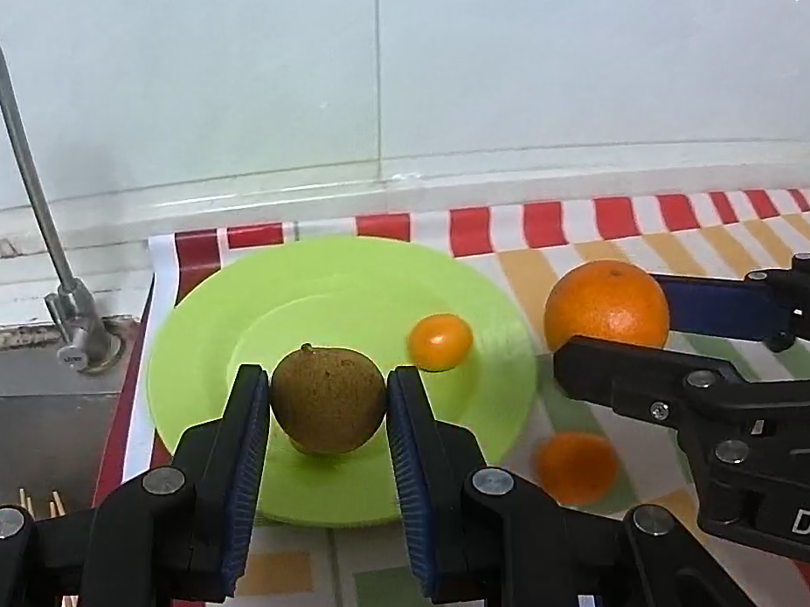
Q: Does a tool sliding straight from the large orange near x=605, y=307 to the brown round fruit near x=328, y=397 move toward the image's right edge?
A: No
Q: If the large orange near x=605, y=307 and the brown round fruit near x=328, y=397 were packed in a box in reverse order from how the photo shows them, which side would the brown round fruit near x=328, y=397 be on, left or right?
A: Right
